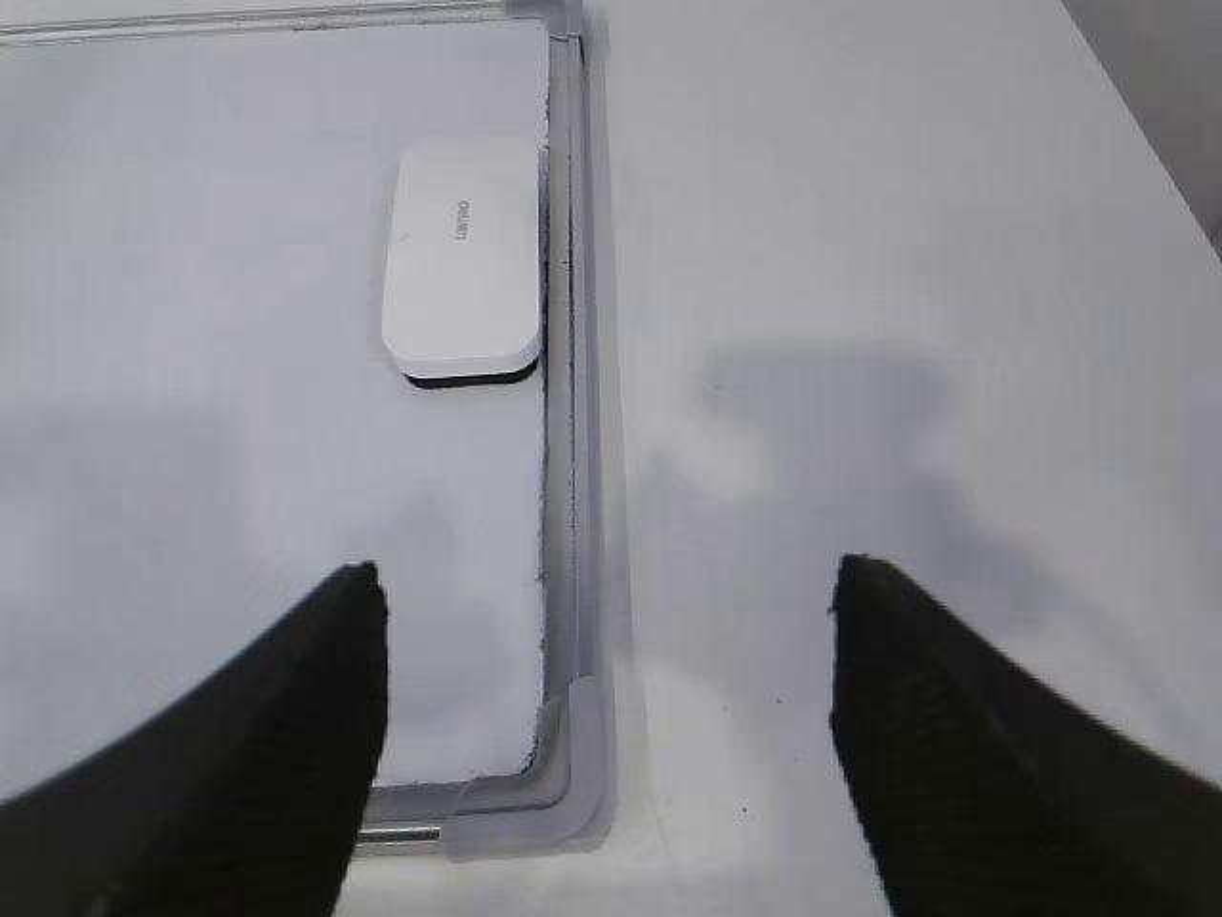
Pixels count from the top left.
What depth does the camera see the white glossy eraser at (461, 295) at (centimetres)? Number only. 38.3
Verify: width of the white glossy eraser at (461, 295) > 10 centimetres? No
